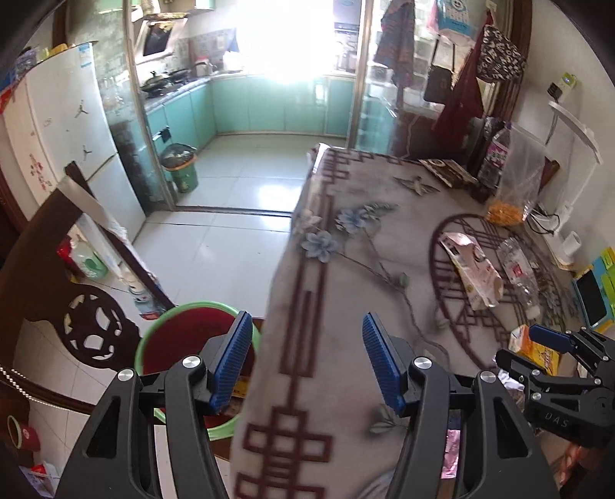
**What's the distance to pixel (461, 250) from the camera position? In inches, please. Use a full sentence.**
The depth of pixel (461, 250) is 14.7 in.

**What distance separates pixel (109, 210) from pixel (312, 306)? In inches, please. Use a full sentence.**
The distance from pixel (109, 210) to pixel (312, 306) is 59.3 in.

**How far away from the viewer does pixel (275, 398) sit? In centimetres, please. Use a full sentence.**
The estimated depth of pixel (275, 398) from the camera is 24.3 cm.

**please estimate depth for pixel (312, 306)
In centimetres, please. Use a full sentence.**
From the viewpoint of this photo, pixel (312, 306) is 32.2 cm away.

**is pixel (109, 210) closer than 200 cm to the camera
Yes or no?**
Yes.

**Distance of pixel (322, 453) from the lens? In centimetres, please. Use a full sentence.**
The range from the camera to pixel (322, 453) is 20.1 cm.

